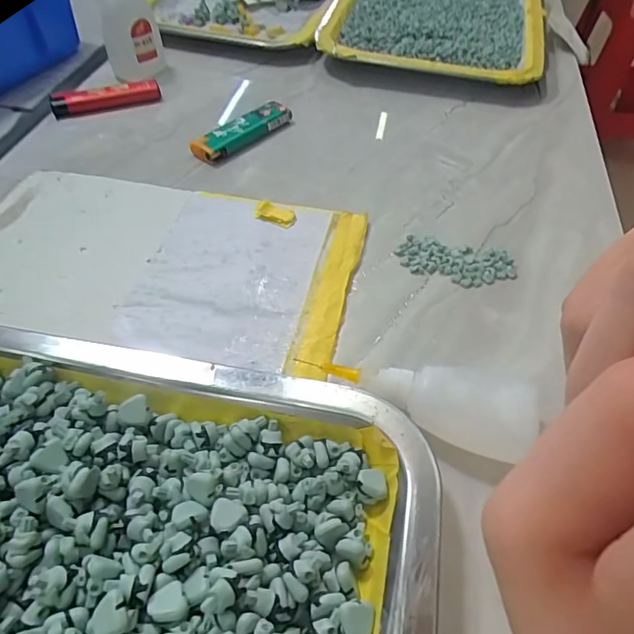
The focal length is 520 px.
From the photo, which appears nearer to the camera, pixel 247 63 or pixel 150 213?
pixel 150 213

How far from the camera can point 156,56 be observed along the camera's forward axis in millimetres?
437

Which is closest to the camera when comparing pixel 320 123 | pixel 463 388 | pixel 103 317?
pixel 463 388

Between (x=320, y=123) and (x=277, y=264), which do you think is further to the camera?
(x=320, y=123)

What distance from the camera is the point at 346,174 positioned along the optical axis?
34.6 cm

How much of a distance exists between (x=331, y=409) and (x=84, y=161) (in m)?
0.26

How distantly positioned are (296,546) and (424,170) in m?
0.26

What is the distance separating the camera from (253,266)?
28.0 cm

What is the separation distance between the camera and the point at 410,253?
292 mm

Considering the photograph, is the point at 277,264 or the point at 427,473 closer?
the point at 427,473

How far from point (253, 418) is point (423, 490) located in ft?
0.23

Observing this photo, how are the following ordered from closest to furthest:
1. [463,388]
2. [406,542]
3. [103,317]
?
[406,542] → [463,388] → [103,317]

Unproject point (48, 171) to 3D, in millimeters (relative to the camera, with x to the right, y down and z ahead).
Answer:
(-178, -97, 343)

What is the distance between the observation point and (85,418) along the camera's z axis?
0.21 meters

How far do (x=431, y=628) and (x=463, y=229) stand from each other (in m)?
0.22

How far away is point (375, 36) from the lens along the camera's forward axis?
468mm

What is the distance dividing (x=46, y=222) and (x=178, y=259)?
9.2cm

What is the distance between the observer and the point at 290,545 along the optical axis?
17.9cm

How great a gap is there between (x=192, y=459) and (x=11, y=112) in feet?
1.13

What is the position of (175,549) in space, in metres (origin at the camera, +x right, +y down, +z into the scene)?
(-0.046, 0.076, 0.170)

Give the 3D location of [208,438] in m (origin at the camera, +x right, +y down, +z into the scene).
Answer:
(-0.043, 0.048, 0.206)

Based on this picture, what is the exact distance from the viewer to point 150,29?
422mm

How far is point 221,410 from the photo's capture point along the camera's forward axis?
21.4 cm
